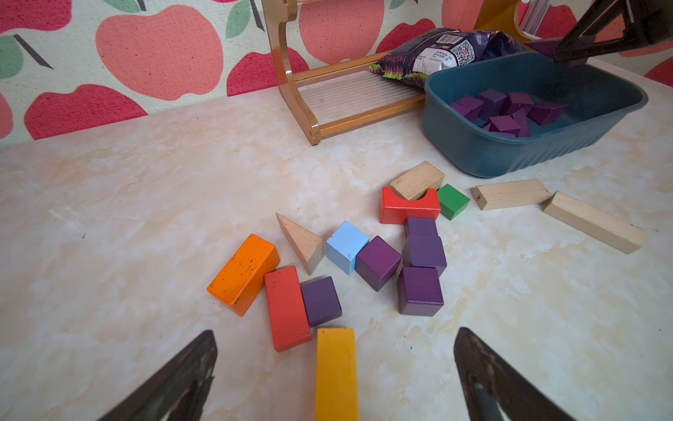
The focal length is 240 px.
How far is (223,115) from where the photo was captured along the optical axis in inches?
16.22

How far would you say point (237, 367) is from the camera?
0.614 ft

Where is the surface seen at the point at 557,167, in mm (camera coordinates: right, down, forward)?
(294, -46, 307)

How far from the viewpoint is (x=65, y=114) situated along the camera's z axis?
1.355 feet

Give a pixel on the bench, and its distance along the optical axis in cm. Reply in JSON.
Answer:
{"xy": [145, 182], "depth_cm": 31.9}

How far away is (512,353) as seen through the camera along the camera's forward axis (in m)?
0.186

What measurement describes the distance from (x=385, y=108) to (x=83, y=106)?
52.3 cm

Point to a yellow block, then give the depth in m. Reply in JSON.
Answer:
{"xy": [335, 371], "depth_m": 0.169}

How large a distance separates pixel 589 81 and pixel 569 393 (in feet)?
1.176

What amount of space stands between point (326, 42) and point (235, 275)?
48.5cm

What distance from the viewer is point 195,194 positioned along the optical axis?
302mm

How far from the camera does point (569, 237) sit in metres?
0.246

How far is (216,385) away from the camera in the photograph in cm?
18.1

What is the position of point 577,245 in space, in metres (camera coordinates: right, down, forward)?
(0.250, 0.038, 0.239)

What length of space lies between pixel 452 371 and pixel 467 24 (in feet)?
2.351

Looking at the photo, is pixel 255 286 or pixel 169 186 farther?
pixel 169 186

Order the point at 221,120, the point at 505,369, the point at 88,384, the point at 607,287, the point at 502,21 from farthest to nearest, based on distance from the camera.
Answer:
the point at 502,21 > the point at 221,120 > the point at 607,287 > the point at 88,384 > the point at 505,369

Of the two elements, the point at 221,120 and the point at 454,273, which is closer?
the point at 454,273

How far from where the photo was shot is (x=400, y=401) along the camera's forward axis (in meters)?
0.171

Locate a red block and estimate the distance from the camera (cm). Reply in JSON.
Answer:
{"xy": [286, 309], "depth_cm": 19.7}
